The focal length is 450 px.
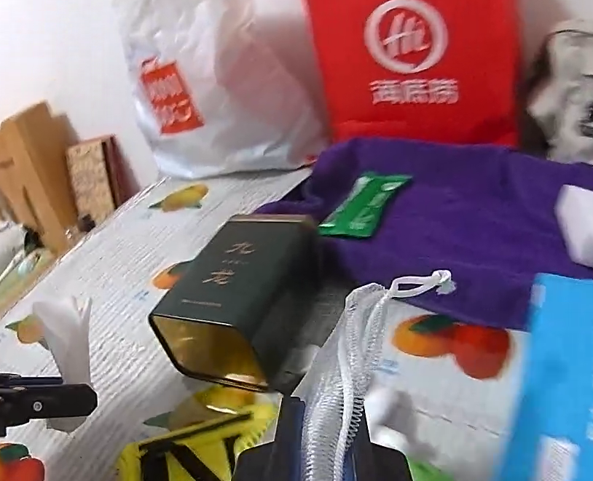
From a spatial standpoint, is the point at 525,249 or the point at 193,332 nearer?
the point at 193,332

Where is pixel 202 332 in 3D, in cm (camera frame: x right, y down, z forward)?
(-5.8, 5.6, 27.0)

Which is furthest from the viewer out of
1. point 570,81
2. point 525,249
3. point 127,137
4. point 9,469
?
point 127,137

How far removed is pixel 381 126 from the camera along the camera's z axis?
519 mm

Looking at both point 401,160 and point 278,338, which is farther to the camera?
point 401,160

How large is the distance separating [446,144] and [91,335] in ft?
1.39

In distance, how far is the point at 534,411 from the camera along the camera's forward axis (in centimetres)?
16.9

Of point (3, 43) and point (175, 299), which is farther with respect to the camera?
point (3, 43)

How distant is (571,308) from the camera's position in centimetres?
21.1

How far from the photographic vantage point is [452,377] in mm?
263

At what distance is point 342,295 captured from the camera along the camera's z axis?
35.0 cm

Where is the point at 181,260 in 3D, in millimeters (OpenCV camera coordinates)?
(-118, 19, 449)

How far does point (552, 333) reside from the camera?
203mm

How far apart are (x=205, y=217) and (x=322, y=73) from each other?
0.728 ft

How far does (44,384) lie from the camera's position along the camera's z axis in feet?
0.78

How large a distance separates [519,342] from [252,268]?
0.19m

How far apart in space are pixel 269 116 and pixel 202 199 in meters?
0.13

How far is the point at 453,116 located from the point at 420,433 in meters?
0.36

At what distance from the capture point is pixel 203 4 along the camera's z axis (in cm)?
44.9

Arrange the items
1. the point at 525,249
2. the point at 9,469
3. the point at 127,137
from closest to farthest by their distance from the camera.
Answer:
the point at 9,469, the point at 525,249, the point at 127,137

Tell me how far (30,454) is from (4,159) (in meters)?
0.99

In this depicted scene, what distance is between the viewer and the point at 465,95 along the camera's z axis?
17.60 inches

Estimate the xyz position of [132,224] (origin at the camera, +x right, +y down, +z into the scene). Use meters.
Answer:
(-0.209, -0.024, 0.549)
